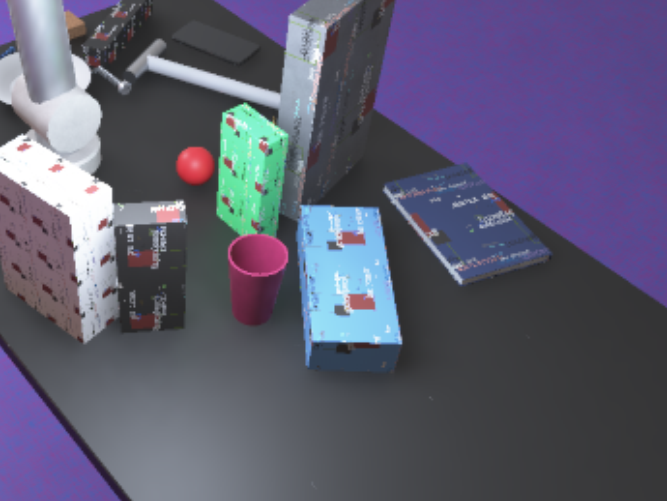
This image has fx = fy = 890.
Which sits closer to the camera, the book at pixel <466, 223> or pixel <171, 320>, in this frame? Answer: pixel <171, 320>
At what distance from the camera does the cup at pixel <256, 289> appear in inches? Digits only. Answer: 42
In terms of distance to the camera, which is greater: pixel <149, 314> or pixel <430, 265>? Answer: pixel <430, 265>
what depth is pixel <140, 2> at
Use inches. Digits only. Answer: 63
